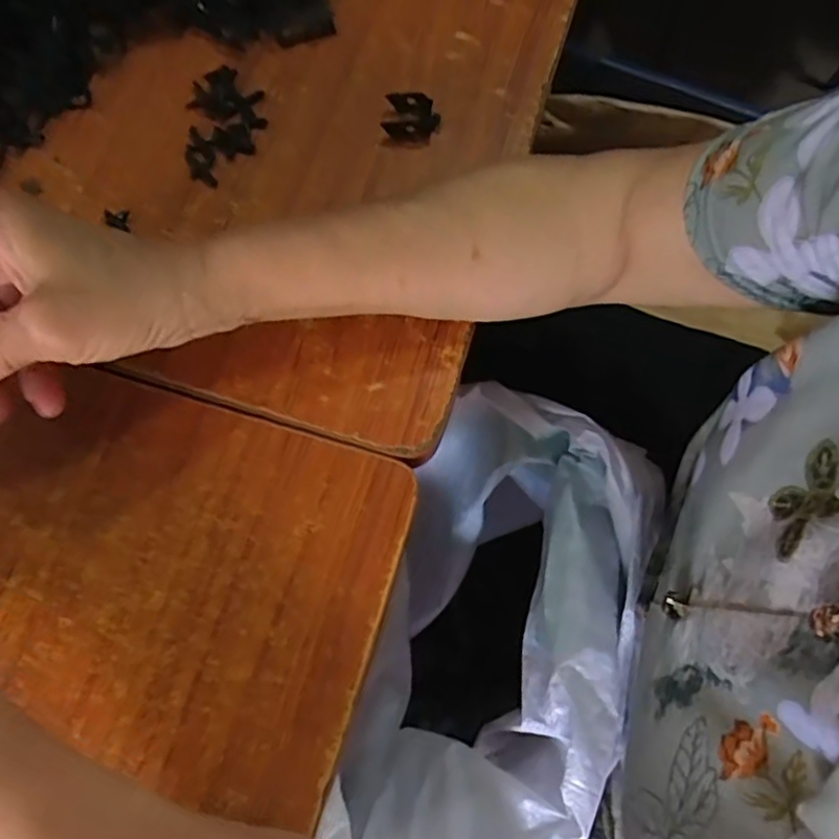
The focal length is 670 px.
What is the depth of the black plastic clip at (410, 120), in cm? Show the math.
Edge pixels: (380, 122), (441, 122)
True size ≈ 3.6 cm
Apparent size = 441 - 380 = 61 px
Distance from the camera = focal length * true size / apparent size = 670 * 3.6 / 61 = 39.5 cm
